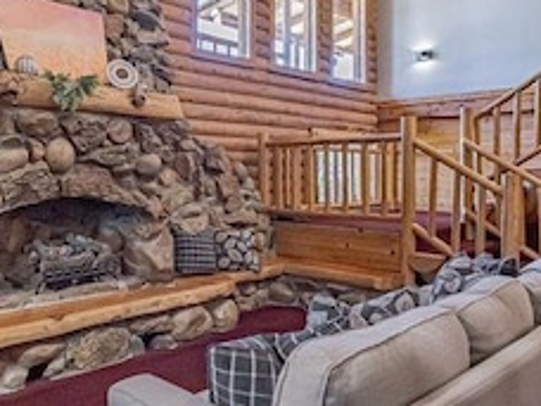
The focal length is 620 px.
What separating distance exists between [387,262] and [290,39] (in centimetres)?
303

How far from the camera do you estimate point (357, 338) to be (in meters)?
1.45

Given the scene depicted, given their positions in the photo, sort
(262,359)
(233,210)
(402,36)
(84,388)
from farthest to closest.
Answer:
(402,36)
(233,210)
(84,388)
(262,359)

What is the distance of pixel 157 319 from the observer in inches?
160

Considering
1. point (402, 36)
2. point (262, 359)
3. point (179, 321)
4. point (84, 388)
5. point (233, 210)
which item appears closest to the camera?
point (262, 359)

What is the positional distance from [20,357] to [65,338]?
31 cm

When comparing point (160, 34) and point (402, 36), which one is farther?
point (402, 36)

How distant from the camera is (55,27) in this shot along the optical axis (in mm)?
3941

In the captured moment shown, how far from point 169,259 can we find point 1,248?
3.87 ft

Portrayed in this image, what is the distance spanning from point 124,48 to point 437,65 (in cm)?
413

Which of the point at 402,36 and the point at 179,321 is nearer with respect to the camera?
the point at 179,321

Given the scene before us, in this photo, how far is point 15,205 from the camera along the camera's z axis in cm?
347

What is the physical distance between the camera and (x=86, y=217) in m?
4.50

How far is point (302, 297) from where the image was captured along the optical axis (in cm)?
530

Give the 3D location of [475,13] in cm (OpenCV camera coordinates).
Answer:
(216, -205, 718)

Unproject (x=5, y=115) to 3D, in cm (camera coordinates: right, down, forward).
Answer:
(-155, -51, 344)

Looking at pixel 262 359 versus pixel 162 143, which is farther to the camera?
pixel 162 143

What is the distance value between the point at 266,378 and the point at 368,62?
6635 mm

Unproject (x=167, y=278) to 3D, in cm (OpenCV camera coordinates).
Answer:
(-78, 56, 442)

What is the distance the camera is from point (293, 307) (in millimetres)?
5289

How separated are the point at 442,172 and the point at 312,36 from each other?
2057 mm

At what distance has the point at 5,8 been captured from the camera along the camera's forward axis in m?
3.69

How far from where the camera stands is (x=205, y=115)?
18.5 ft
